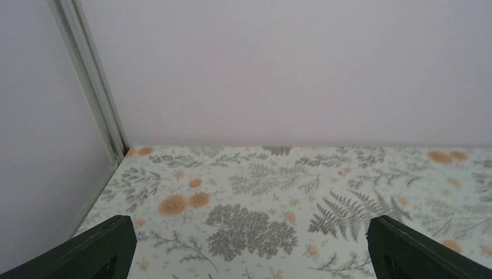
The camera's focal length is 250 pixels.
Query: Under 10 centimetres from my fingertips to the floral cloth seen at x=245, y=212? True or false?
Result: False.
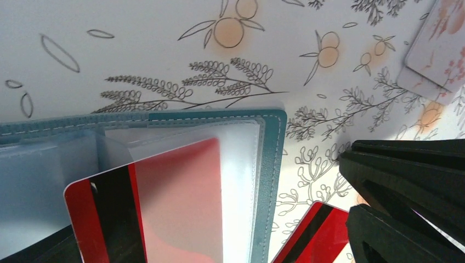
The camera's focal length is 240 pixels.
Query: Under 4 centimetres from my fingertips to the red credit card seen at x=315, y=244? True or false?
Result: False.
